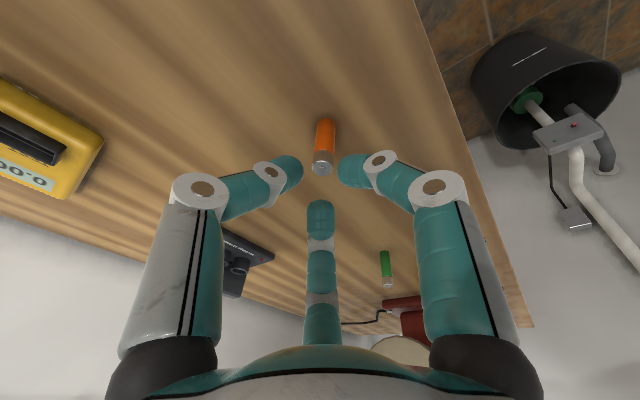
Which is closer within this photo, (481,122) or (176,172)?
(176,172)

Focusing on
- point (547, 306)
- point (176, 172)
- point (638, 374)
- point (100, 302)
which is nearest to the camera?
point (176, 172)

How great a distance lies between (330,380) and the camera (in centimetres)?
2.7

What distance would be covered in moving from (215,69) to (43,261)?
1.439ft

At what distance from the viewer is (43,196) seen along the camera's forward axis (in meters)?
0.280

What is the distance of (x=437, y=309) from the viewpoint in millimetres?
52

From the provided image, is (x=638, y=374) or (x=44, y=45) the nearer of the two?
(x=44, y=45)

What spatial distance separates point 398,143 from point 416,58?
0.203 feet

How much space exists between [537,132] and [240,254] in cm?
96.1

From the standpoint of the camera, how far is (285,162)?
115 mm

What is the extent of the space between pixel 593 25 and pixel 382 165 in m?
1.298

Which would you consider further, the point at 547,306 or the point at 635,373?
the point at 547,306

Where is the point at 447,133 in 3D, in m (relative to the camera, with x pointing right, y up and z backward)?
(0.097, 0.051, -0.173)

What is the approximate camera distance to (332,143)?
15.4 centimetres

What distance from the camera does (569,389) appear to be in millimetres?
591

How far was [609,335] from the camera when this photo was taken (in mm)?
596

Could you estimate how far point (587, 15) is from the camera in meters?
0.772

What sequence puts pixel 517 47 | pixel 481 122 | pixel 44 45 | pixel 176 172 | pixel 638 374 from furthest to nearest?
pixel 481 122 → pixel 517 47 → pixel 638 374 → pixel 176 172 → pixel 44 45

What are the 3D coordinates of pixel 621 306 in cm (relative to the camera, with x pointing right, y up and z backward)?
(80.8, -28.5, -60.8)

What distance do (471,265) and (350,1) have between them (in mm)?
136

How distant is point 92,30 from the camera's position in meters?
0.136

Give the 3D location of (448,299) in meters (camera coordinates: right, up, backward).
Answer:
(0.029, -0.023, -0.052)

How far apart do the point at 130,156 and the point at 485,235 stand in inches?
15.64
